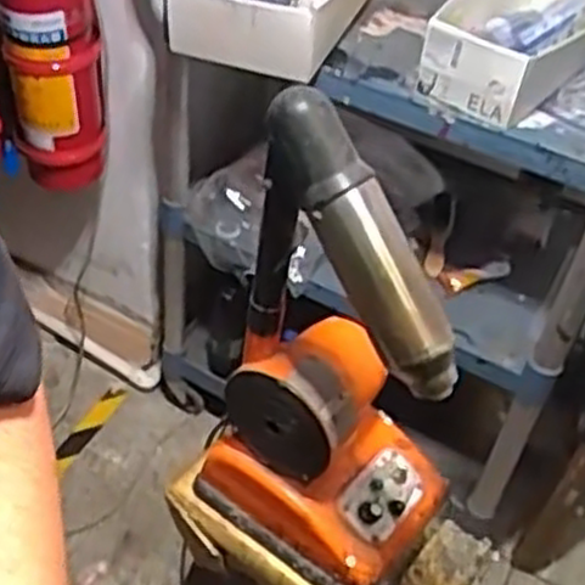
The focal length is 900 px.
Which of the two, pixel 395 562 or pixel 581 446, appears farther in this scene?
pixel 581 446

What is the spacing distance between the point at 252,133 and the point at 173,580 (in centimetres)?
78.3

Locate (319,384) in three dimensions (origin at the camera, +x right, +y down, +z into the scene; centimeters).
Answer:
(2.5, 9.1, 90.0)

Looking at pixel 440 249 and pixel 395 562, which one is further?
pixel 440 249

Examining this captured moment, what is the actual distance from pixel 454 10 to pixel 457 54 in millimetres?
250

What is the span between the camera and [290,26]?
3.367ft

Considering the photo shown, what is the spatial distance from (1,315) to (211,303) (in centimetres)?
116.9

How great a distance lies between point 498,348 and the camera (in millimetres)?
1316

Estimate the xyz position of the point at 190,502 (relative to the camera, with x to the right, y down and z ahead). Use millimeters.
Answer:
(-119, 243, 1042)

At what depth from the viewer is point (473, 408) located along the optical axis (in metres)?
1.580

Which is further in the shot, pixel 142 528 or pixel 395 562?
pixel 142 528

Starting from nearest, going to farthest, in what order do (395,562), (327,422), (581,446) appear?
1. (327,422)
2. (395,562)
3. (581,446)

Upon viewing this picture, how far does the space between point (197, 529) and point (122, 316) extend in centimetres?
74.8

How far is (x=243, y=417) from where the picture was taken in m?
0.944

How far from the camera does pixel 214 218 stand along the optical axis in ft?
4.459

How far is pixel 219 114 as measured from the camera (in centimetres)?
147.7

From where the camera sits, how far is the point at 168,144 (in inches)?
52.20

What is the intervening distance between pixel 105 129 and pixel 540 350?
716mm

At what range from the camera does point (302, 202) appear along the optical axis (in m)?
0.741

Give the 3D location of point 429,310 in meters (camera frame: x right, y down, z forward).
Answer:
(0.109, 0.014, 0.747)

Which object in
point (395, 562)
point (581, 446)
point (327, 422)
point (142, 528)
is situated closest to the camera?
point (327, 422)

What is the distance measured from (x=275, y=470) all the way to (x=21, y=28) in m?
0.672

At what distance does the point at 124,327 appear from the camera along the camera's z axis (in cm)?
172.8
